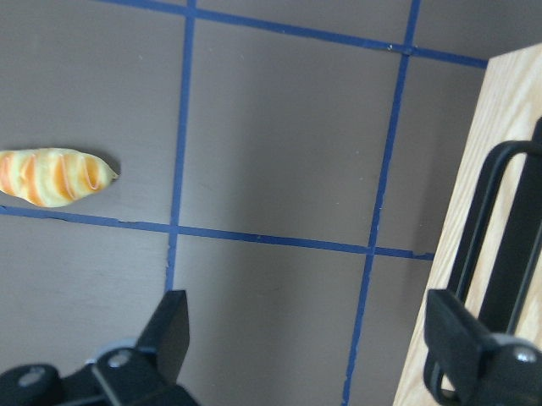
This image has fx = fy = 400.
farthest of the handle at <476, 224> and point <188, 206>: point <188, 206>
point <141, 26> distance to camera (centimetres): 42.2
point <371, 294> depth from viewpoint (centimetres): 49.9
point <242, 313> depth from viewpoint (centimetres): 48.9
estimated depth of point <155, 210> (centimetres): 45.8
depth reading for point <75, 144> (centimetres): 43.7
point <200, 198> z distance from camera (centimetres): 46.0
